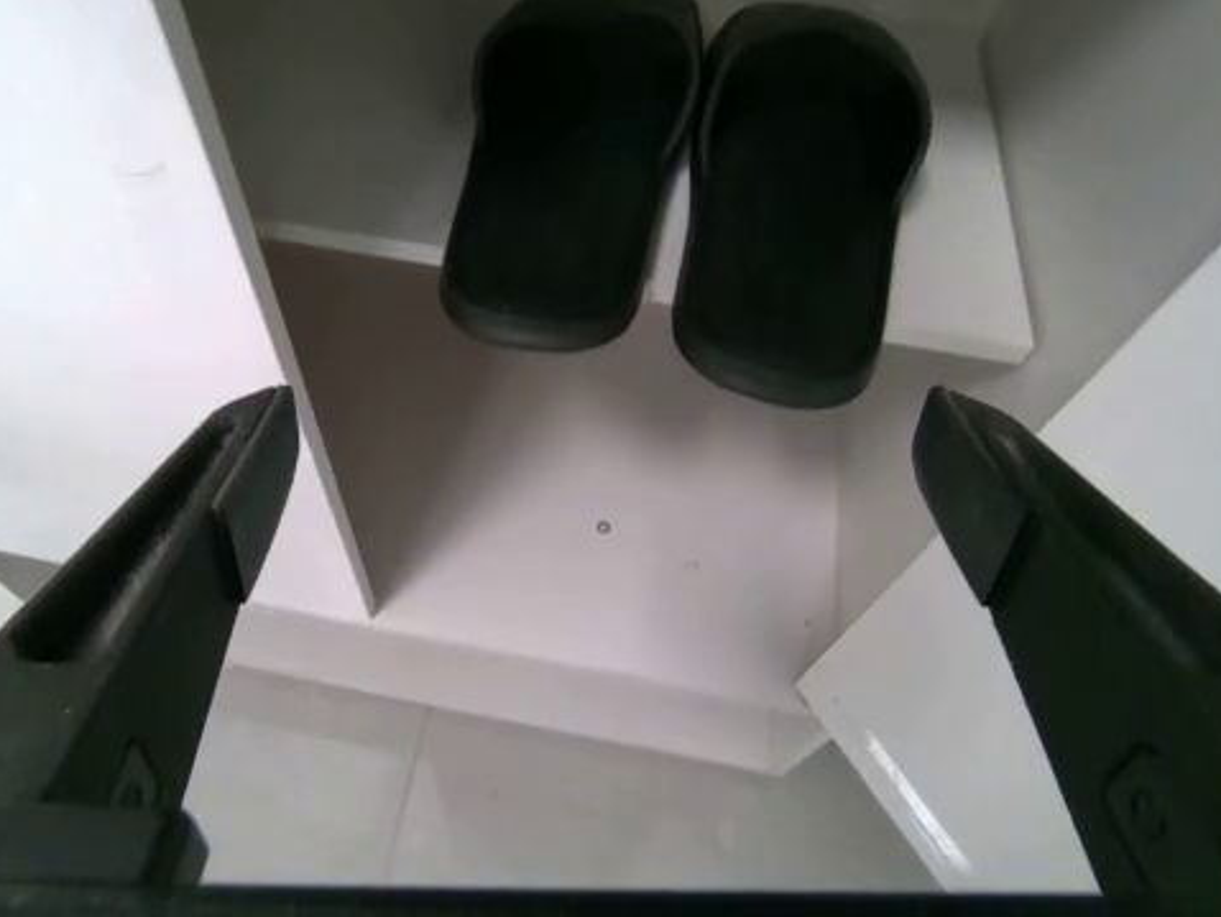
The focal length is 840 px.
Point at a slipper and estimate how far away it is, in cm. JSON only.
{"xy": [591, 60], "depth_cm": 36.1}
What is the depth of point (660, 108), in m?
0.363
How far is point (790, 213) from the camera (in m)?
0.348
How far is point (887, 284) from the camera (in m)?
0.337
